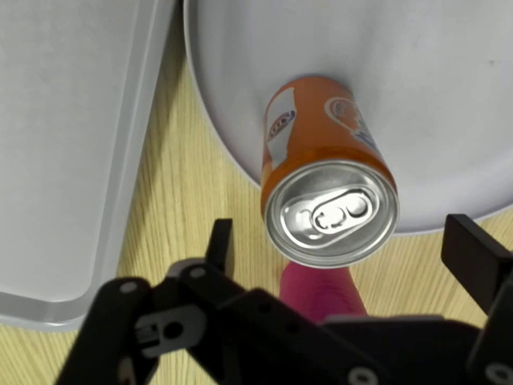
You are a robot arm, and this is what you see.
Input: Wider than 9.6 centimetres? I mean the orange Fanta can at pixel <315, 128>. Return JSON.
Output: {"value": false}
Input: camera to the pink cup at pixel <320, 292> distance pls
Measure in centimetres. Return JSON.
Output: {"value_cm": 27.0}
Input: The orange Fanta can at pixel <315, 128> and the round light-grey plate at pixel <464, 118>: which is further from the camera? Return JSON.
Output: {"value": "round light-grey plate"}
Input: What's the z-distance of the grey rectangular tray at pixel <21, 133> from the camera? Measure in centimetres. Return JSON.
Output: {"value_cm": 24.8}
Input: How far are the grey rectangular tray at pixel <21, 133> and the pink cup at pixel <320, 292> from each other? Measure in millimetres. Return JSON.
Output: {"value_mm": 222}
